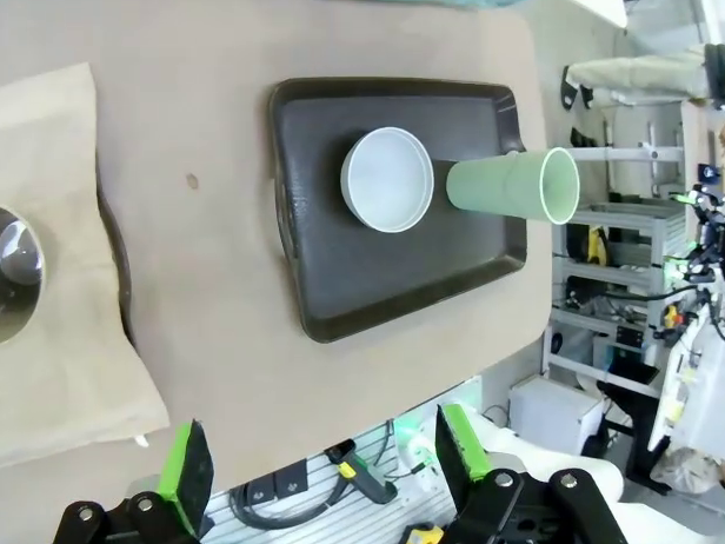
When you look at this photo, can you tell me which of the two, point x=257, y=387 or point x=577, y=14, is positioned farther away from the camera that took it? Answer: point x=577, y=14
Could you tell me how far apart point x=547, y=306 and point x=214, y=103 really are, in centimetres? Answer: 66.5
Compare point x=300, y=378 with point x=547, y=306: which one is closer to the camera? Answer: point x=300, y=378
Work out how far point x=326, y=491 is from the camera's viewpoint. (Unit: centimetres) Answer: 72.1
